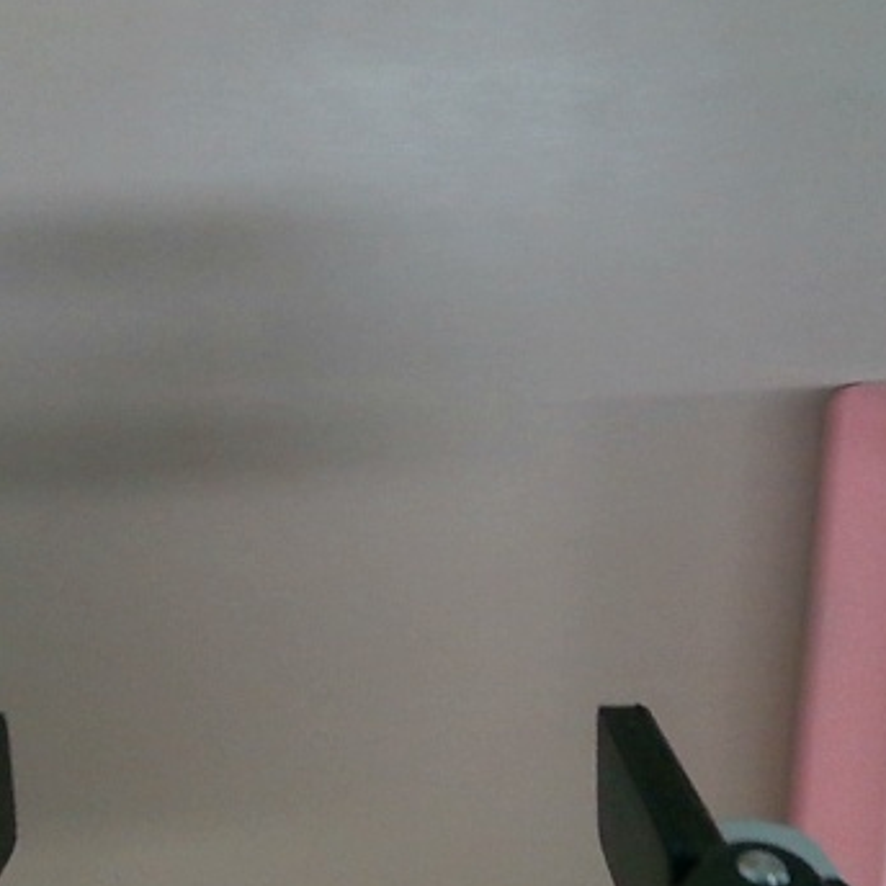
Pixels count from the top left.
Operator: I'd like the distance from the camera to the bin @ (858,640).
Robot: Approximately 0.483 meters.
Operator: Do we move right or left to line up with the bin @ (858,640)?
Robot: Right.
